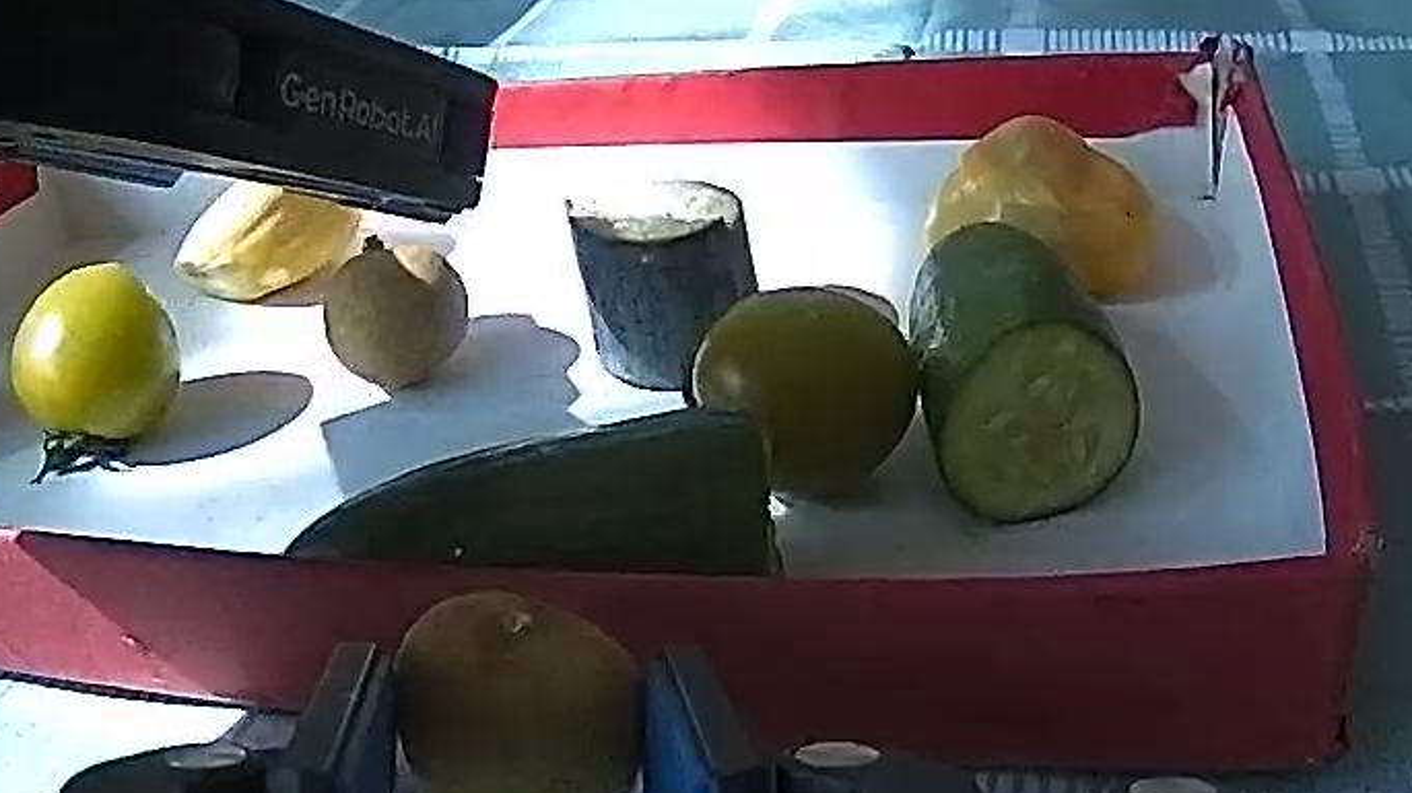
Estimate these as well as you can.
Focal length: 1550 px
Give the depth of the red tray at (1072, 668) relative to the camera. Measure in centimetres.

The camera is 17.7 cm from the red tray at (1072, 668).

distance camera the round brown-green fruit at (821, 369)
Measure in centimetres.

It's 24.1 cm away.

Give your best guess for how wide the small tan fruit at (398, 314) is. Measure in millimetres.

Something like 29 mm.

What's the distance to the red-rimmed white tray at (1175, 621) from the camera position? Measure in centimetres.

Close to 17.0 cm.

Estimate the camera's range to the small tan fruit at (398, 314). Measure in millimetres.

Maybe 302 mm.

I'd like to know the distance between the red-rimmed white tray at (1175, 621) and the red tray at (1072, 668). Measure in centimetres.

That's roughly 1.5 cm.

